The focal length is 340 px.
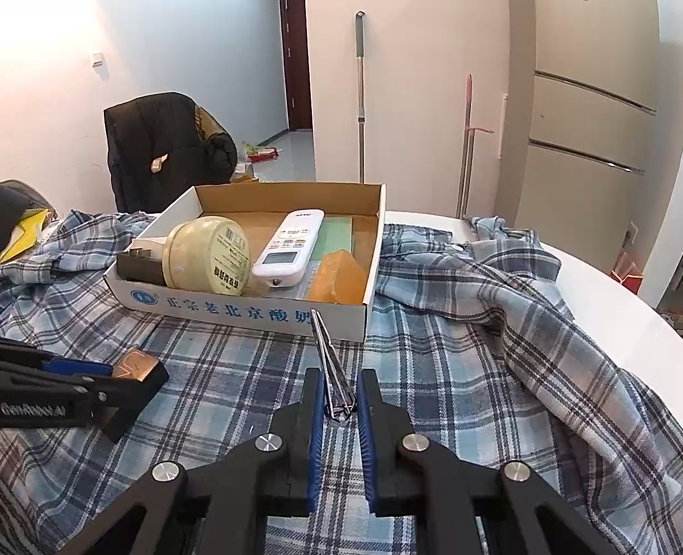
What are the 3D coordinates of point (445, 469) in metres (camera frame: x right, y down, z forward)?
(0.024, 0.043, 0.065)

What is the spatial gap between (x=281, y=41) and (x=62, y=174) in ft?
10.83

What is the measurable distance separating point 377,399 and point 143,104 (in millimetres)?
1603

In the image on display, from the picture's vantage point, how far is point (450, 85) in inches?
50.28

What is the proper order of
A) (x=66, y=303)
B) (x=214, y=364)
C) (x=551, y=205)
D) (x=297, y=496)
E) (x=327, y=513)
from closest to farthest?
(x=297, y=496), (x=327, y=513), (x=214, y=364), (x=66, y=303), (x=551, y=205)

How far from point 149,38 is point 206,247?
2.47 meters

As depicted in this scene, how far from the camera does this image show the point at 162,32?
1684 mm

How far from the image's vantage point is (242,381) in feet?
0.69

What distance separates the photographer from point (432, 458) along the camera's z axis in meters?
0.07

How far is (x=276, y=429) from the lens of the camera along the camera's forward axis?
0.09m

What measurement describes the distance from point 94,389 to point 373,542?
162mm

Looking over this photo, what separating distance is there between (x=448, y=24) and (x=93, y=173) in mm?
2031

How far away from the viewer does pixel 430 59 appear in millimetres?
1231

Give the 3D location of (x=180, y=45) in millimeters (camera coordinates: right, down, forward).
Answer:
(-1230, -1824, 1912)

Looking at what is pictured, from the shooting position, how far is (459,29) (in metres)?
1.11

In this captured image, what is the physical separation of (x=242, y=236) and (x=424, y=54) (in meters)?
1.44

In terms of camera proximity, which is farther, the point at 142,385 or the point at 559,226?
the point at 559,226

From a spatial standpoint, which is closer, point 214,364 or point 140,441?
point 140,441

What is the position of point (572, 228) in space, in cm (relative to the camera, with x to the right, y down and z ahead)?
(88.2, -19.8, 105.0)

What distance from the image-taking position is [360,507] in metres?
0.14

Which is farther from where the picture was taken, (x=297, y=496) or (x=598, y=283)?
(x=598, y=283)

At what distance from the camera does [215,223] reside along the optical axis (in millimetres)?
237

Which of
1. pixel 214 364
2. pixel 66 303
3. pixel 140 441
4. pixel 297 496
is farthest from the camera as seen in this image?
pixel 66 303
